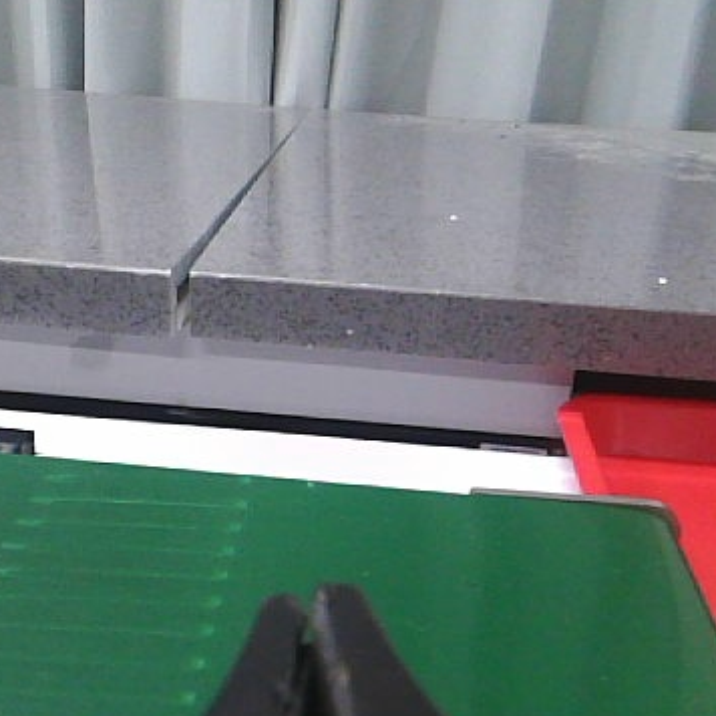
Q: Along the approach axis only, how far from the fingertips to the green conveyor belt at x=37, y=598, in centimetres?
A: 17.4
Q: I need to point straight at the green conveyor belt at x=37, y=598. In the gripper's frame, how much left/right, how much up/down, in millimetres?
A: 88 to the left and 99 down
